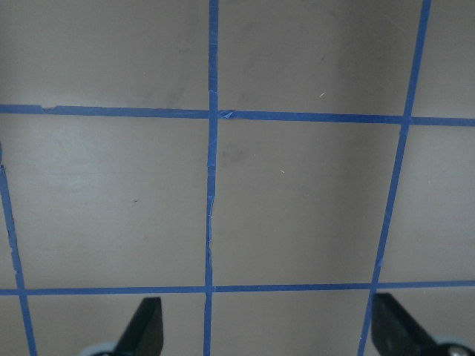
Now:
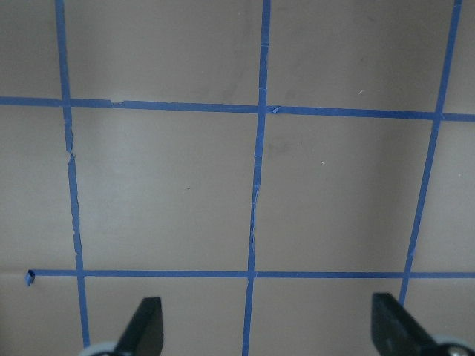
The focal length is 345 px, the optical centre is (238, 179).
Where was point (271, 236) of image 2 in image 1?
[229, 249]
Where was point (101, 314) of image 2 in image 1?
[48, 334]
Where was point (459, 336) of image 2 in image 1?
hidden
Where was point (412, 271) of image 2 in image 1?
[380, 281]
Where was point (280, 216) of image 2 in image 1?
[237, 229]
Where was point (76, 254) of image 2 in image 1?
[16, 272]
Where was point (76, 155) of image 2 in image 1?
[6, 167]
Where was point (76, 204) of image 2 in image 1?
[12, 220]
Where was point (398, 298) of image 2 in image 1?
[365, 309]
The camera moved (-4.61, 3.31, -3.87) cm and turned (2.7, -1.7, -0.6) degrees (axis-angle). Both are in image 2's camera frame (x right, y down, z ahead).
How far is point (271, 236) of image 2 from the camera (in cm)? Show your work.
In image 1: (229, 249)
Lens distortion: small
With the camera's turn undone = (229, 249) rotated by (-2.7, 1.7, 0.6) degrees = (238, 266)
Shift in x = 238 - 271 = -33 px
Pixels from centre = 238 - 238 = 0 px
Depth = (focal length * move right - pixels from centre * move ahead) / shift = (345 * (-4.61) - 0 * (-3.87)) / (-33) = (-1590.45 - 0) / (-33) = -1590.45 / (-33) = 48.2 cm
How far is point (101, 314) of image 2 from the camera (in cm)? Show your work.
In image 1: (48, 334)
Lens distortion: small
With the camera's turn undone = (48, 334) rotated by (-2.7, 1.7, 0.6) degrees = (55, 349)
Shift in x = 55 - 101 = -46 px
Pixels from centre = 55 - 238 = -183 px
Depth = (focal length * move right - pixels from centre * move ahead) / shift = (345 * (-4.61) - (-183) * (-3.87)) / (-46) = (-1590.45 - 708.21) / (-46) = -2298.66 / (-46) = 50.0 cm
